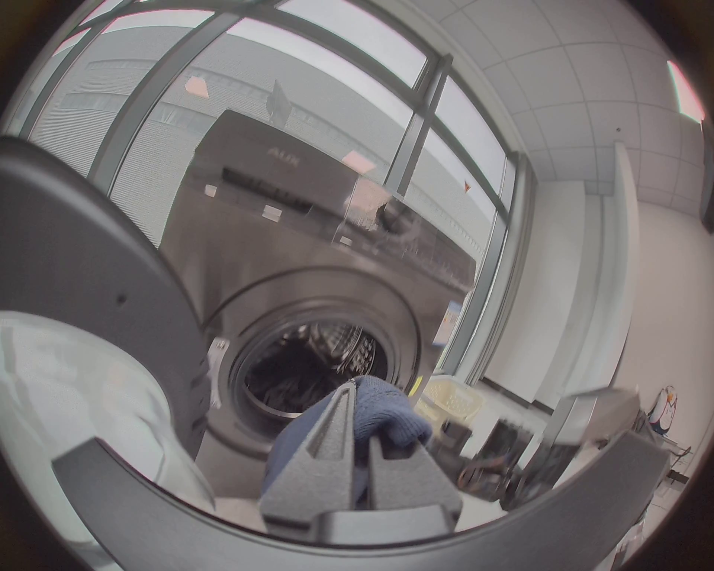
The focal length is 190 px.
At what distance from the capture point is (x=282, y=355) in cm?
57.2

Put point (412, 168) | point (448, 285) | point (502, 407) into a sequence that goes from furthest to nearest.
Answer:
1. point (502, 407)
2. point (412, 168)
3. point (448, 285)

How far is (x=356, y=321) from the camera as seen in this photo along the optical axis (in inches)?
12.45

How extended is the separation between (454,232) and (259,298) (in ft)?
5.568

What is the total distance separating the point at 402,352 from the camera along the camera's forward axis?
0.394 m

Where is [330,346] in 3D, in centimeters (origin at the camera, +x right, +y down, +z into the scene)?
(-9.0, 21.9, 65.5)

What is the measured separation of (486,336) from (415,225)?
203.4cm

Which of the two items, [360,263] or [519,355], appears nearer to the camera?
[360,263]

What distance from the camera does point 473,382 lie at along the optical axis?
1.856 metres

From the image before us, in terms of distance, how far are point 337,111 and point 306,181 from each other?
112.3cm

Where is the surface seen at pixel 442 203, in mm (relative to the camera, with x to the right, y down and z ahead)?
(695, -643, 1405)

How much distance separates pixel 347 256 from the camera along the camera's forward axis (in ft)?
0.922

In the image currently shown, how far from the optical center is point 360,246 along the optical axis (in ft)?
0.931

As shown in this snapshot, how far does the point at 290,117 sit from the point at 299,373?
1.210m

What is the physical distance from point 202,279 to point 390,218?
27.8 centimetres

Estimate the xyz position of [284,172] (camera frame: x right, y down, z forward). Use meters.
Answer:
(-0.088, -0.137, 0.211)

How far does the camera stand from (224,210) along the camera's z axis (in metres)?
0.198

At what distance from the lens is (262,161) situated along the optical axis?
7.76 inches

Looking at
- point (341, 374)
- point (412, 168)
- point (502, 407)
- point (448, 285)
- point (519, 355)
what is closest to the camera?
point (448, 285)

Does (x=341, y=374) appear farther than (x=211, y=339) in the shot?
Yes

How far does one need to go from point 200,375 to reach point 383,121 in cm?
152.6

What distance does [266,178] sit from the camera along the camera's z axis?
202 millimetres

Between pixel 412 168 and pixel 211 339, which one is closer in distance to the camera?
pixel 211 339
